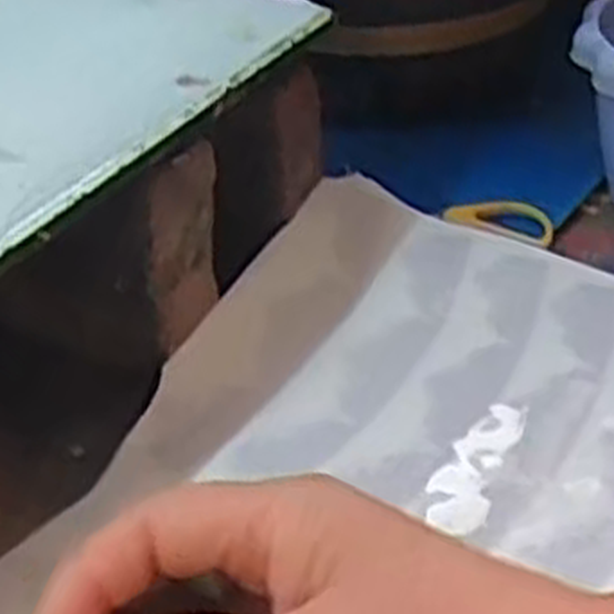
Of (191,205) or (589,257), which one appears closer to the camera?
(191,205)

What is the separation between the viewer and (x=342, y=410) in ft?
1.861

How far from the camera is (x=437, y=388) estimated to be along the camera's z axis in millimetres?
578

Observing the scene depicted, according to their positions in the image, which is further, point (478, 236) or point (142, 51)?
point (478, 236)

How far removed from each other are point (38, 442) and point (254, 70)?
0.633ft

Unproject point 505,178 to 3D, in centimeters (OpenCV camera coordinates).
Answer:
(12.3, -7.9, 72.3)

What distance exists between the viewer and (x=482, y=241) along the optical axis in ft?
2.105

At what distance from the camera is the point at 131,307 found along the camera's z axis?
55.1 cm

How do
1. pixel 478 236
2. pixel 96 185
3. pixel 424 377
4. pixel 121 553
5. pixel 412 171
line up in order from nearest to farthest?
pixel 121 553 → pixel 96 185 → pixel 424 377 → pixel 478 236 → pixel 412 171

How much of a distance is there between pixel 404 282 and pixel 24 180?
0.735ft

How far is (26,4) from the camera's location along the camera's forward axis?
2.027 ft

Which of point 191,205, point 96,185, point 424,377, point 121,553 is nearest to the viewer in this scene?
point 121,553

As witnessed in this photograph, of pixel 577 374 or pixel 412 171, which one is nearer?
pixel 577 374

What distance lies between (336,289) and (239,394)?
8.4cm

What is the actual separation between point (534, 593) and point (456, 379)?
30.2 cm

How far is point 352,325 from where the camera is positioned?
60.4 centimetres

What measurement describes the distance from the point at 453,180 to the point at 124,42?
0.782 feet

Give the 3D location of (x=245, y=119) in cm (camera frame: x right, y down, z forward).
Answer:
(-2.9, -8.8, 55.8)

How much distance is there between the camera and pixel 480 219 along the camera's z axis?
25.67 inches

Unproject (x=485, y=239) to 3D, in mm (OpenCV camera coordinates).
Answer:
(98, -37, 643)

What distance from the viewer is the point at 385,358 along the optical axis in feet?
1.940

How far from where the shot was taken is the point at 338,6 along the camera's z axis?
665 mm

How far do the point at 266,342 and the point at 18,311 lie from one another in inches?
4.87
